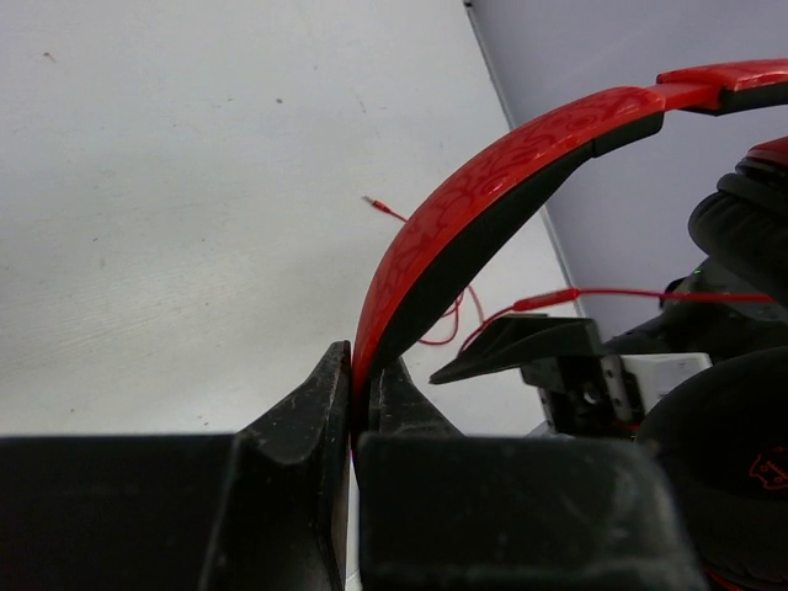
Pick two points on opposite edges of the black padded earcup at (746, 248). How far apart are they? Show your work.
True size: about 1.7 cm
Opposite edges: (732, 272), (769, 211)
Size in the image = sqrt((769 - 732)^2 + (272 - 211)^2) = 71 px
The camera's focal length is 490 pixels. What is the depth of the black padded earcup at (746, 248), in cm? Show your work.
Distance from the camera = focal length * true size / size in the image = 490 * 1.7 / 71 = 11.7 cm
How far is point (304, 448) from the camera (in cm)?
7.0
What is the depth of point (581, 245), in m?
0.80
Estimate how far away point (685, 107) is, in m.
0.10
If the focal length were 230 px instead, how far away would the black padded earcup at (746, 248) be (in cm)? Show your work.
Distance from the camera = focal length * true size / size in the image = 230 * 1.7 / 71 = 5.5 cm
